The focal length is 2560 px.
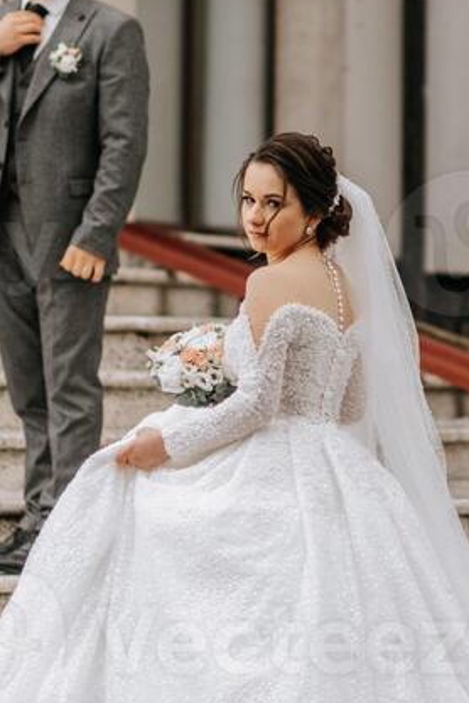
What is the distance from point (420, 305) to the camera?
40.0 ft

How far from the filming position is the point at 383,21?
12384 millimetres

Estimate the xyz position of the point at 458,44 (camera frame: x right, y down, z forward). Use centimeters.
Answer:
(107, -147, 1223)

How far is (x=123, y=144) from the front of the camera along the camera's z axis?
24.4ft

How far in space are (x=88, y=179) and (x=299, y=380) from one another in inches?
65.1

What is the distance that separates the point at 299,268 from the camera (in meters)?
6.12

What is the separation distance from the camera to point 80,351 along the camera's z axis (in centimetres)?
745

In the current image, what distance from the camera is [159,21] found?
38.4 ft

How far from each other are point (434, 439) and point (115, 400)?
9.44 ft

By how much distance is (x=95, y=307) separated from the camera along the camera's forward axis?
7.51 meters

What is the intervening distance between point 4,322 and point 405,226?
4.85 metres

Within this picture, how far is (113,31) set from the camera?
7.51m

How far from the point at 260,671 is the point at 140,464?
2.12 ft

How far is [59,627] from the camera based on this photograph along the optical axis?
599cm

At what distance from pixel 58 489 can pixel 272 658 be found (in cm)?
178

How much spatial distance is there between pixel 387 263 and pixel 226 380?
0.52 meters

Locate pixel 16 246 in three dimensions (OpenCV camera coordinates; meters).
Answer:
(-0.65, -0.31, 7.61)

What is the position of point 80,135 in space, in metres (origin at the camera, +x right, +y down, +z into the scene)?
(-0.46, -0.64, 7.55)
